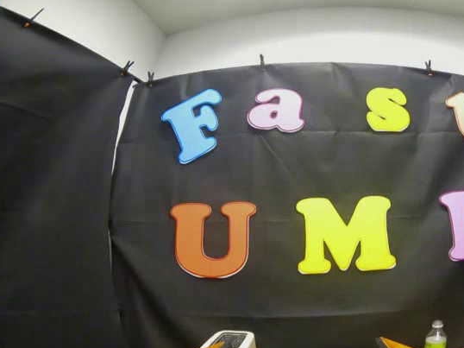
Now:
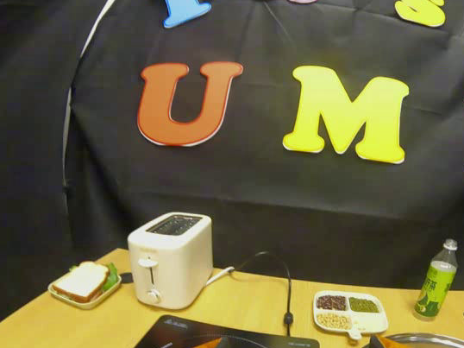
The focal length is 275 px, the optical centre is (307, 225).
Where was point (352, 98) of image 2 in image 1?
[346, 221]
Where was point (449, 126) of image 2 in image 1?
[428, 224]
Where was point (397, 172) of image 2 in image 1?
[392, 275]
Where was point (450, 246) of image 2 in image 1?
[437, 325]
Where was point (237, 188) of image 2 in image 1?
[269, 306]
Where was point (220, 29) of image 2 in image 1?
[229, 167]
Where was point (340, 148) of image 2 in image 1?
[343, 265]
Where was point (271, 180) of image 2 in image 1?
[295, 297]
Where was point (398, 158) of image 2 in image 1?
[391, 264]
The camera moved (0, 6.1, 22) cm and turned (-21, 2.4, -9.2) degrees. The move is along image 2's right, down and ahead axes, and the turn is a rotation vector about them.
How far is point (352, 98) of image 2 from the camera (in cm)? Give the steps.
Same point in image 1: (346, 221)
Lens distortion: too large to triangulate
Depth by eye ≈ 68.0 cm
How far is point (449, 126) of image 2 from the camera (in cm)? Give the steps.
Same point in image 1: (428, 224)
Lens distortion: too large to triangulate
Depth by eye ≈ 68.5 cm
